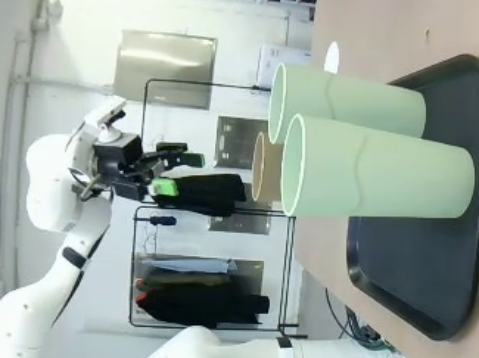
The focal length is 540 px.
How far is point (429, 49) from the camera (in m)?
0.549
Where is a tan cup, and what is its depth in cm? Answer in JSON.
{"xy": [264, 184], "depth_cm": 65.3}
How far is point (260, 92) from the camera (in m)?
4.313
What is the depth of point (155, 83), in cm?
418.7
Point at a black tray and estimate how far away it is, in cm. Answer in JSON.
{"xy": [417, 265], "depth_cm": 54.9}
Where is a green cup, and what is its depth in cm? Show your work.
Pixel: (342, 168)
Edges: (376, 215), (377, 129)
Size in pixels = √((377 - 376)² + (215 - 129)²) = 86 px
Actual size ≈ 7.2 cm
Distance = focal length × actual size / size in pixels = 540 × 7.2 / 86 = 45.2 cm
